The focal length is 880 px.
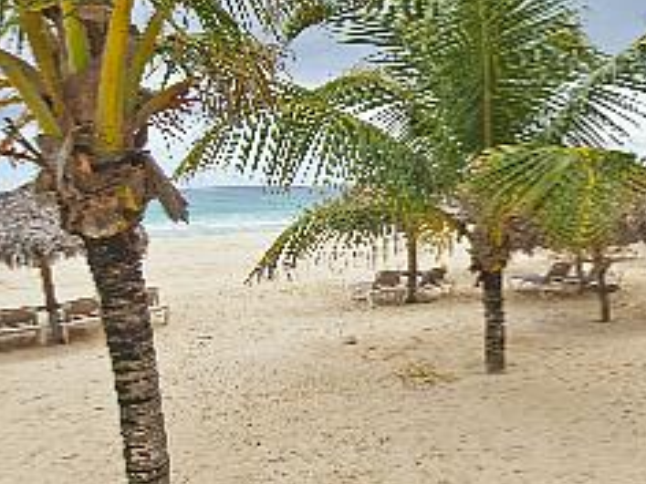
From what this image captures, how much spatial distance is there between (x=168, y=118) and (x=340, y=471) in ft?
6.90

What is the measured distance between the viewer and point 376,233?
8255 millimetres

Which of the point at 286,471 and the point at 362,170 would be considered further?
the point at 362,170

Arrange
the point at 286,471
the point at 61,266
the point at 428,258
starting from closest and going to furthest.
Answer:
the point at 286,471 → the point at 428,258 → the point at 61,266

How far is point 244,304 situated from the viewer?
43.3ft

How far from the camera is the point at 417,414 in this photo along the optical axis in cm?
590

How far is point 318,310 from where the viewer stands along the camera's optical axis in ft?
39.2

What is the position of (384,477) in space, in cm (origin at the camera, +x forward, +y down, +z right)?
(471, 124, 34)

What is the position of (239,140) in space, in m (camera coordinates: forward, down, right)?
(5.30, -0.58, -0.43)

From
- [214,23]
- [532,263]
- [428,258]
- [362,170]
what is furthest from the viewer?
[428,258]

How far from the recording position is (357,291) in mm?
12871

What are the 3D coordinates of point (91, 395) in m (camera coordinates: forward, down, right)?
(7.90, 1.25, -1.79)

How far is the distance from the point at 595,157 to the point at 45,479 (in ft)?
12.0

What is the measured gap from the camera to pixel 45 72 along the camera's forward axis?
3.65 m

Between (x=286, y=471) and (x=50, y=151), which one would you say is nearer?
(x=50, y=151)

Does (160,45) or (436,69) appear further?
(436,69)

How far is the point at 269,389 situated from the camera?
23.8 ft

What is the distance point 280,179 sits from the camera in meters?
5.58

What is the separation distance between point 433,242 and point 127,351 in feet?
16.1

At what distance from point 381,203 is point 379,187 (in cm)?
75

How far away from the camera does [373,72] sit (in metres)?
6.77

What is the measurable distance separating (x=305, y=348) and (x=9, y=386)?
2557 millimetres

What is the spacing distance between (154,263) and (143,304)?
2207cm
